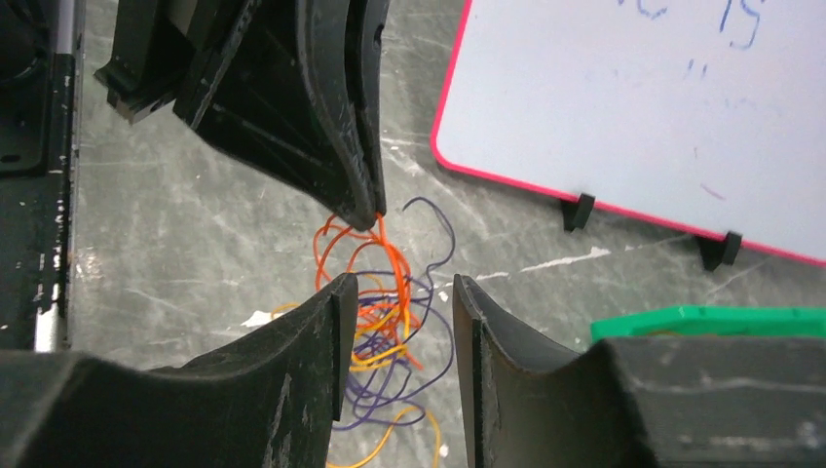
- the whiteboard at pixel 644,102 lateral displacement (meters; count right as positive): 0.20
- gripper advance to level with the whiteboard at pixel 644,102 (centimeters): 24
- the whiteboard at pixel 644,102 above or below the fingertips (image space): above
